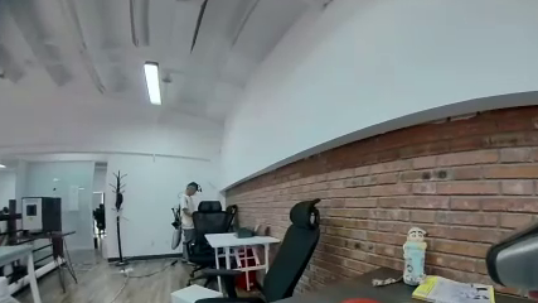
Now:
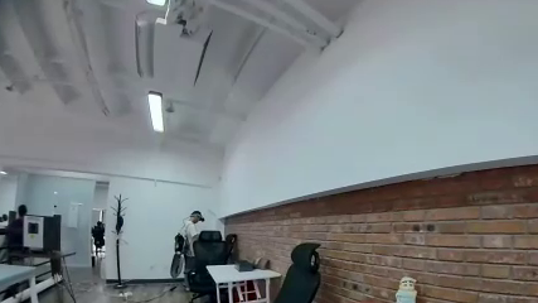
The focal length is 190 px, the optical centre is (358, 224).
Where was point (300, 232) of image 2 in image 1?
[300, 194]
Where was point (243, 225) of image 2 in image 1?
[243, 194]
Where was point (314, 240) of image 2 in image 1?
[314, 198]
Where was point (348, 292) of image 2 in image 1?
[350, 252]
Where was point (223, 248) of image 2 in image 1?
[223, 219]
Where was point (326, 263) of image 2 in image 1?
[327, 222]
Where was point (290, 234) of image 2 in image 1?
[290, 196]
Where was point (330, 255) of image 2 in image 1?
[331, 214]
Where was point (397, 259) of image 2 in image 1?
[404, 211]
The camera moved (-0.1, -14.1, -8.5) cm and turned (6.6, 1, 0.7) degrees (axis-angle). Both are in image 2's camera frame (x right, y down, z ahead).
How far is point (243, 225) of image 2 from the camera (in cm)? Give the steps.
Same point in image 1: (243, 194)
Lens distortion: too large to triangulate
Depth by eye ≈ 271.2 cm
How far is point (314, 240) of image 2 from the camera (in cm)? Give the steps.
Same point in image 1: (314, 198)
Lens distortion: small
Corrected for the turn = (314, 198) rotated by (-6.6, -1, -0.7) degrees = (311, 221)
Shift in y = 221 − 240 = -19 px
Pixels from centre = 221 − 224 = -3 px
Depth = (focal length × move down − pixels from centre × move ahead) ÷ shift = (190 × (-14.1) − (-3) × (-8.5)) ÷ (-19) = (-2679 − 25.5) ÷ (-19) = -2704.5 ÷ (-19) = 142.3 cm
